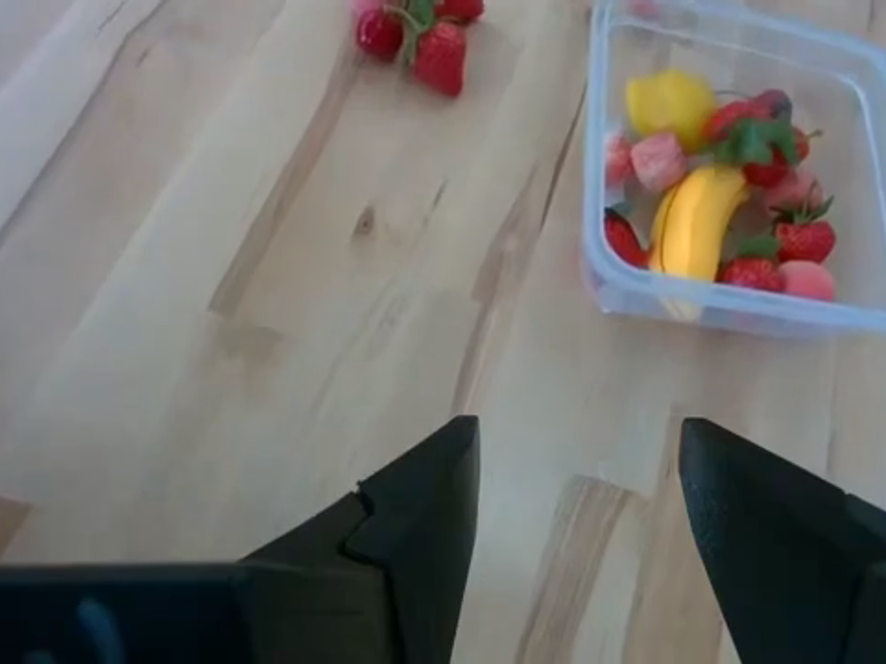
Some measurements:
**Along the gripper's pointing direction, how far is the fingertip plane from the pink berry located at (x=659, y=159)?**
8.7 in

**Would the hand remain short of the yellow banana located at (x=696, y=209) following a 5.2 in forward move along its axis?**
Yep

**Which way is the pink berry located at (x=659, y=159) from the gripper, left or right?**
Right

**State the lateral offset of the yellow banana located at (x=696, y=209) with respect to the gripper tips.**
2.9 in to the right

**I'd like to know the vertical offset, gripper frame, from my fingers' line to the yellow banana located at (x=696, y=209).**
0.5 in up

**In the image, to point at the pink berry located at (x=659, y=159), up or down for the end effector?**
Up

